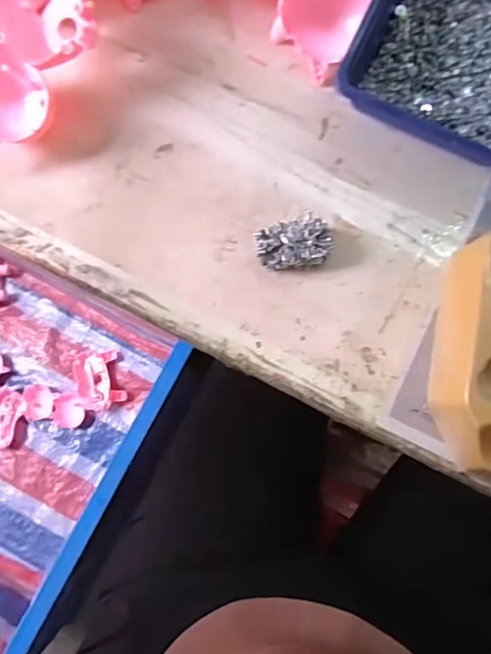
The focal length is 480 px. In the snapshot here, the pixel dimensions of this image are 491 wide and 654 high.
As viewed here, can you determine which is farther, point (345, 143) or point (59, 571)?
point (59, 571)

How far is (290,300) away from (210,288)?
60 mm

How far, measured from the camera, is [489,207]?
1.230 feet

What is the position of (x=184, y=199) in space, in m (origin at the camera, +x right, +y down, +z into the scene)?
(-0.047, -0.097, 0.373)

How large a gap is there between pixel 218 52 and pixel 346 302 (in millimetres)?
226

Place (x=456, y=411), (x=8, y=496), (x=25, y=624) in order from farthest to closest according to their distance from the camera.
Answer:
(x=8, y=496) → (x=25, y=624) → (x=456, y=411)

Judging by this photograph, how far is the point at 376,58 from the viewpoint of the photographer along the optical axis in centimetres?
37.0

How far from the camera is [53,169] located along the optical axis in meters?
0.37

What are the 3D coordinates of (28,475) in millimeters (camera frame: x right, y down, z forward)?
(-451, 311, 1001)

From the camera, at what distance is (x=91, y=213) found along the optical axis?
1.204ft

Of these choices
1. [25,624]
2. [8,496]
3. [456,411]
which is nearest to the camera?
[456,411]

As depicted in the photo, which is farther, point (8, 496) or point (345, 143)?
point (8, 496)

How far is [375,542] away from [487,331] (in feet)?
1.02

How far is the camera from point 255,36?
394 mm

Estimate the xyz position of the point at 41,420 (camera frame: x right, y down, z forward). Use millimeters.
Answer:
(-428, 197, 1011)

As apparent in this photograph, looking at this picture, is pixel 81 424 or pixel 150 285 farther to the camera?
pixel 81 424

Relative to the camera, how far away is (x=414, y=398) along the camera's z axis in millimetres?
348

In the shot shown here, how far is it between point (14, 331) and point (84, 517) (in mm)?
578

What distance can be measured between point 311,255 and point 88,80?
0.734 feet

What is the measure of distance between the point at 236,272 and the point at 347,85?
0.484 ft

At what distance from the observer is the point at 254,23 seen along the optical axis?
0.39 metres

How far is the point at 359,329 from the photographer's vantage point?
14.03 inches

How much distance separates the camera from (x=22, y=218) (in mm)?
367
